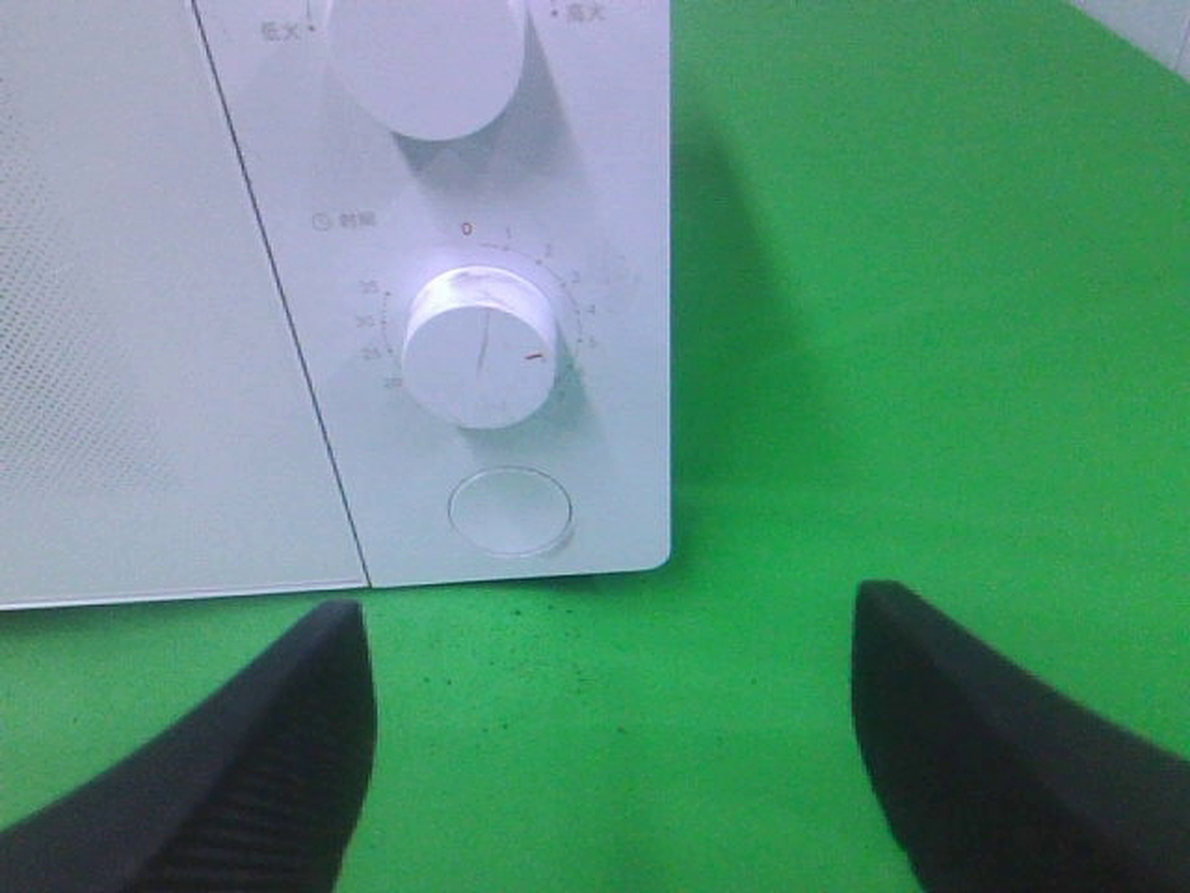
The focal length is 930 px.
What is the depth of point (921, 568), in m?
0.325
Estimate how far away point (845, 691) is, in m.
0.116
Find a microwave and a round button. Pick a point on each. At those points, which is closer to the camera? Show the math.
Microwave: pixel (337, 250), depth: about 21.8 cm
Round button: pixel (510, 510), depth: about 27.4 cm
Depths: 21.8 < 27.4
Closer: microwave
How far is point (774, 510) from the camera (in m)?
0.342
